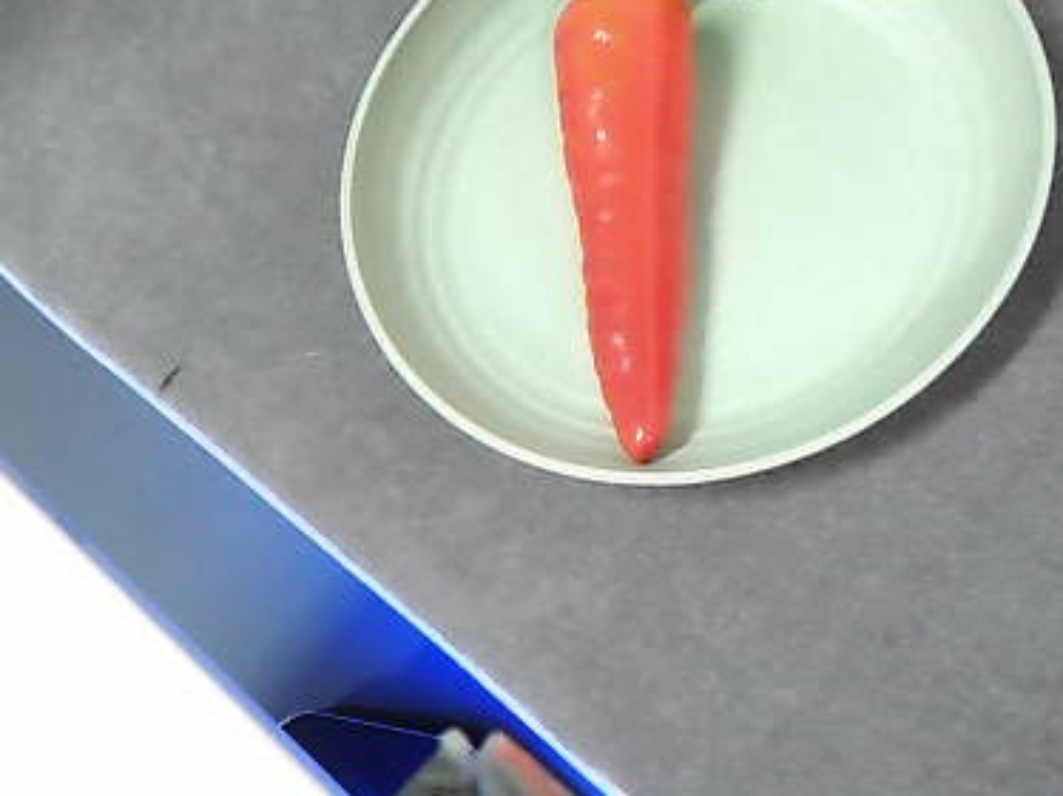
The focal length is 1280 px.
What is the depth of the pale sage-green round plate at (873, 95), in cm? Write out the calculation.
Actual size ≈ 20.0 cm
Edges: (347, 264), (1051, 90)
Apparent size = √((1051 - 347)² + (264 - 90)²) = 725 px
Distance = focal length · actual size / apparent size = 1280 · 20.0 / 725 = 35.3 cm
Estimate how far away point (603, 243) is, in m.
0.361
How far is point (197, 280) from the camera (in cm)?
42.4
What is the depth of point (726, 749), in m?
0.340
